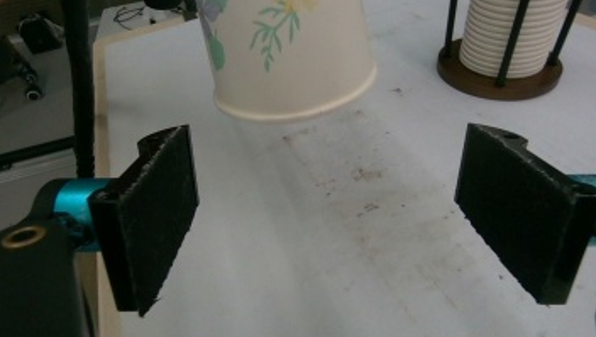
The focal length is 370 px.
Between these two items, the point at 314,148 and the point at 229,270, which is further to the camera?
the point at 314,148

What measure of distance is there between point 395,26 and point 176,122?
0.925ft

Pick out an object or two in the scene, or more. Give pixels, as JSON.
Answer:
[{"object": "cup", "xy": [286, 41]}]

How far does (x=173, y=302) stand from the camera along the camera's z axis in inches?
8.01

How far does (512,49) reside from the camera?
288mm

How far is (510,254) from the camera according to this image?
0.297 ft

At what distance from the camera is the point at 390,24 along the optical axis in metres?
0.44

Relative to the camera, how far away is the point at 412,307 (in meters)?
0.19

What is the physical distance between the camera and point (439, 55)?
1.177 feet

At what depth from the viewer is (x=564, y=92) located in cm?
31.2

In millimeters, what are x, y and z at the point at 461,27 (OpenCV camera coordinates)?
(187, -161, 420)

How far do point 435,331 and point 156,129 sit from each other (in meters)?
0.27

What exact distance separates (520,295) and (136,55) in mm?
455

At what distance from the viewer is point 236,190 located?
26.2cm

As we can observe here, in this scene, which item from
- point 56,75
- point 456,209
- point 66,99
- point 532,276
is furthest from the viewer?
point 56,75

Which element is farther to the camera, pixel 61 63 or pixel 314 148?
pixel 61 63

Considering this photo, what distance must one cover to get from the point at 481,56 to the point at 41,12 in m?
2.67

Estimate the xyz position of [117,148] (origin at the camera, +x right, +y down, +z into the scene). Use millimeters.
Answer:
(-154, -17, 313)
